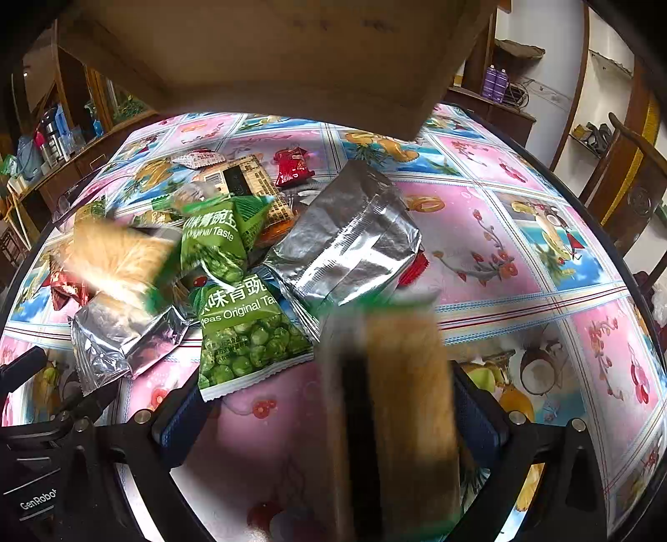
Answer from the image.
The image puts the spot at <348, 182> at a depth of one hundred thirty-three millimetres.
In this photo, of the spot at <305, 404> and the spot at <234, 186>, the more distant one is the spot at <234, 186>.
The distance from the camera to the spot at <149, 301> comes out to one hundred three millimetres.
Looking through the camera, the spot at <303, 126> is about three hundred three millimetres away.
